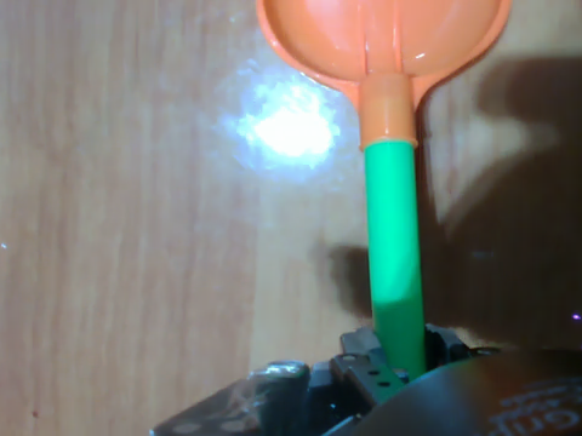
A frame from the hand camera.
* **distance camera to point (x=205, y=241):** 11in.
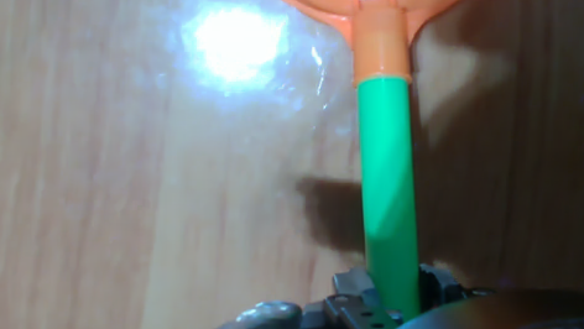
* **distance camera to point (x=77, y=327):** 12in.
